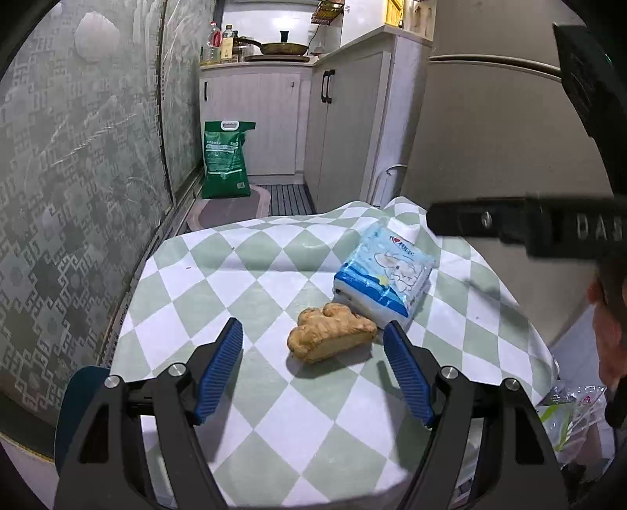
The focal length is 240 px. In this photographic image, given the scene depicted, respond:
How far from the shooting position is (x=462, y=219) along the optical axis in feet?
0.303

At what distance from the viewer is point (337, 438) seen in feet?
0.268

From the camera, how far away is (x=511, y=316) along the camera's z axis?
0.131 meters

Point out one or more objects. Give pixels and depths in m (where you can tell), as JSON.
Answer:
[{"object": "green sack", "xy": [227, 159], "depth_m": 1.096}, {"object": "crumpled plastic bag", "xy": [576, 416]}]

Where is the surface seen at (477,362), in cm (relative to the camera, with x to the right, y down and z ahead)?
(10.3, 6.3, 11.2)

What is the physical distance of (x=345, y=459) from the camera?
7.2cm

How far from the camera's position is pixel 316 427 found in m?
0.087

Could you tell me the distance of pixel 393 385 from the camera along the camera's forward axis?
0.106 metres

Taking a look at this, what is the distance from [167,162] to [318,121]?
0.637 metres

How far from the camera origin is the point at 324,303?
15.2 cm

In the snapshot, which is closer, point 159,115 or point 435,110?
point 435,110

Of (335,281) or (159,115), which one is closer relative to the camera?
(335,281)

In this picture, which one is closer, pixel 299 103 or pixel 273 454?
pixel 273 454

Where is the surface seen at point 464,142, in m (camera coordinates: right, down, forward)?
(0.223, -0.171, 0.265)

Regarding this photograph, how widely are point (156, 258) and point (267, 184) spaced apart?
4.186ft

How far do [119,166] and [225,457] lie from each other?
0.674m

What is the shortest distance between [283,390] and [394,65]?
0.514 meters

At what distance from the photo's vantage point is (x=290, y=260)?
6.75 inches
